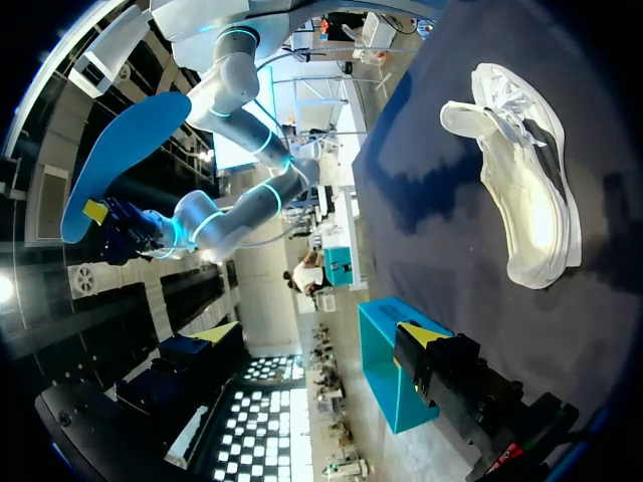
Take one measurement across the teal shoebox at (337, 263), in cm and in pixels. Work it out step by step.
Real span ≈ 29.3 cm
Edge pixels: (336, 247), (340, 285)
Span in the image = √((340 − 336)² + (285 − 247)²) = 38 px
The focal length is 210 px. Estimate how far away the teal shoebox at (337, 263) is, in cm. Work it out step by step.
Distance = focal length × real span / span in the image = 210 × 29.3 / 38 = 161.9 cm
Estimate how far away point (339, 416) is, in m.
5.784
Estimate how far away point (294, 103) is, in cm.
285.4
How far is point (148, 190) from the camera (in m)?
3.850
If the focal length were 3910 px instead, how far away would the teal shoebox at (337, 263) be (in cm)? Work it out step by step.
Distance = focal length × real span / span in the image = 3910 × 29.3 / 38 = 3014.8 cm
